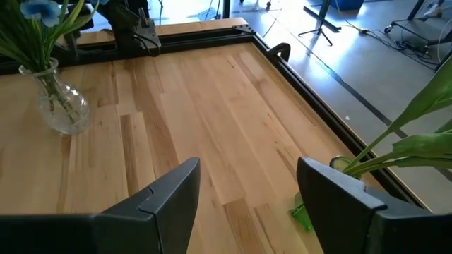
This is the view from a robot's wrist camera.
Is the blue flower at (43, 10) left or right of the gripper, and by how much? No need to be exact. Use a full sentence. The left-right offset of the blue flower at (43, 10) with respect to the end effector is 22 cm left.
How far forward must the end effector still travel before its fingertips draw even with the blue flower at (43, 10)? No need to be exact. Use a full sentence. Along the gripper's pointing direction, the blue flower at (43, 10) lies ahead of the fingertips by 19 cm.
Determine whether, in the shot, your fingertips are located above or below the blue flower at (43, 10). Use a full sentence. In the shot, the fingertips are below the blue flower at (43, 10).
